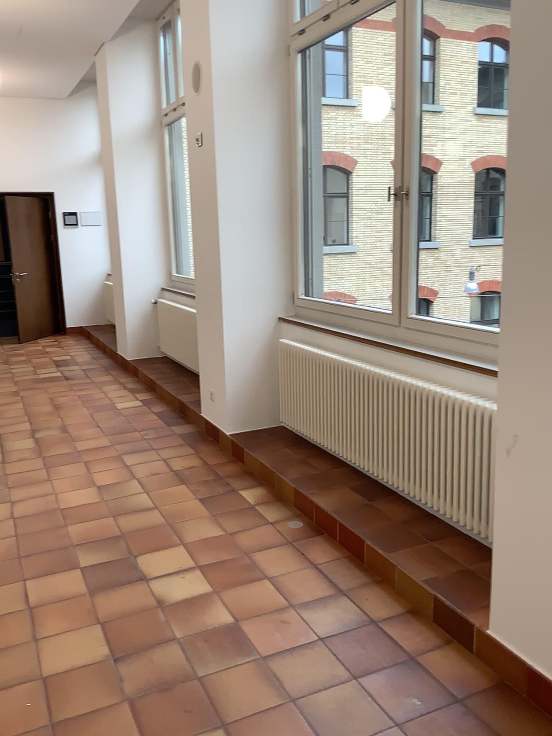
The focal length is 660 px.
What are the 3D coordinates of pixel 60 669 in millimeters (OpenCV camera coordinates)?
(-779, 1088, 2414)

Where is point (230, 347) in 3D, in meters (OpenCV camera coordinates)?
(-0.33, -0.15, 4.71)

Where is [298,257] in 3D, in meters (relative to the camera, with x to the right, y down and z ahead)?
(0.16, -0.79, 4.68)

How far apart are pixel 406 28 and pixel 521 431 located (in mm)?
2254

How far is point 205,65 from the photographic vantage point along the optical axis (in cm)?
434

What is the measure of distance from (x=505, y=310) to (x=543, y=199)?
1.16 ft

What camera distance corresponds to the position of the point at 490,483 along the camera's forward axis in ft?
8.42

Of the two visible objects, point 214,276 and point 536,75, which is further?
point 214,276

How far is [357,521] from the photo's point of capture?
3.29 metres

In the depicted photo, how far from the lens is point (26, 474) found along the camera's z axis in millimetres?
4331

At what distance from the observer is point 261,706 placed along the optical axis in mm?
2203

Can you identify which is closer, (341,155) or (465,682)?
(465,682)

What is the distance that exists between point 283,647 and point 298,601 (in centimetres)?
33

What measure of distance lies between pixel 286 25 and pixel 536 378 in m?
3.31

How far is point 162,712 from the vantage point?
219 cm

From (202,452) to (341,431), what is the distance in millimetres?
1134

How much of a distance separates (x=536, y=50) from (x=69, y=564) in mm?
2846

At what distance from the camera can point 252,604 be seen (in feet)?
9.16

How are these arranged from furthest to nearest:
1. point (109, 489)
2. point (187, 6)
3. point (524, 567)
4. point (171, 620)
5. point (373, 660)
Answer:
1. point (187, 6)
2. point (109, 489)
3. point (171, 620)
4. point (373, 660)
5. point (524, 567)

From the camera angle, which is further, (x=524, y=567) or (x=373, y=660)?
(x=373, y=660)

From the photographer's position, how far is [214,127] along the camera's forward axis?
14.6 ft

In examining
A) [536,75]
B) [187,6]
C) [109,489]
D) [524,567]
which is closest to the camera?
[536,75]

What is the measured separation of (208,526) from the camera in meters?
3.52
